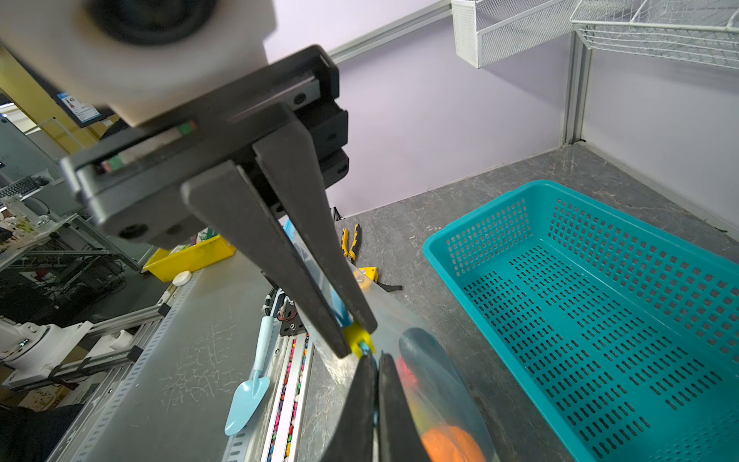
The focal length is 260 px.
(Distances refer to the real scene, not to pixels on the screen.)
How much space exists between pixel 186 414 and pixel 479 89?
0.93 metres

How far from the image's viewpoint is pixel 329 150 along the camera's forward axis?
13.8 cm

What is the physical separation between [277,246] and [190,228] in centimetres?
4.2

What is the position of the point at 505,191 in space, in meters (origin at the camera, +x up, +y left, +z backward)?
(0.070, -0.329, -0.646)

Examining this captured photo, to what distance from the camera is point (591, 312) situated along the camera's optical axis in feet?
1.26

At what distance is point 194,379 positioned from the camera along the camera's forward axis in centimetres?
54.7

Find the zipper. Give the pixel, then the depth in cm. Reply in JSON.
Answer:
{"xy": [339, 310], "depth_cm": 10.7}

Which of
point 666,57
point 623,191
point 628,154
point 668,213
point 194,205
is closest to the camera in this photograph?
point 194,205

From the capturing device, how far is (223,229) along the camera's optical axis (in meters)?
0.09

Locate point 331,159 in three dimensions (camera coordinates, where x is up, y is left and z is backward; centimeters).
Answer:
(3.2, 2.4, -14.4)

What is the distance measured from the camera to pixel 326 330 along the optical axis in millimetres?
97

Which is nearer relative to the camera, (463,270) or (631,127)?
(463,270)

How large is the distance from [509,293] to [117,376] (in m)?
0.91

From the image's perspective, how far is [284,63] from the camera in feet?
0.33

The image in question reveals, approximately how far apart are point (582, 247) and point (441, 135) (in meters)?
0.43

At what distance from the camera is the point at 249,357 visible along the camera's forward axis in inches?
21.26

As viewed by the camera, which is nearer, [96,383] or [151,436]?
[151,436]

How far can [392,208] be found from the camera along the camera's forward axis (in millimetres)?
758
